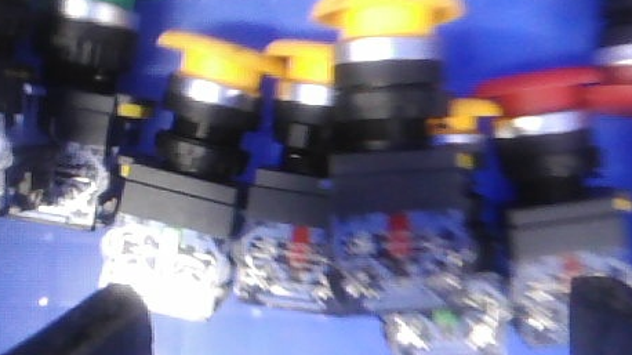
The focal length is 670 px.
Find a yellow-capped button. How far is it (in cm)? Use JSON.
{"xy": [395, 10], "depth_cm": 16.4}
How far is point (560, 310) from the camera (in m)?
0.19
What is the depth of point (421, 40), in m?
0.17
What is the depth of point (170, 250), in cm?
19.3
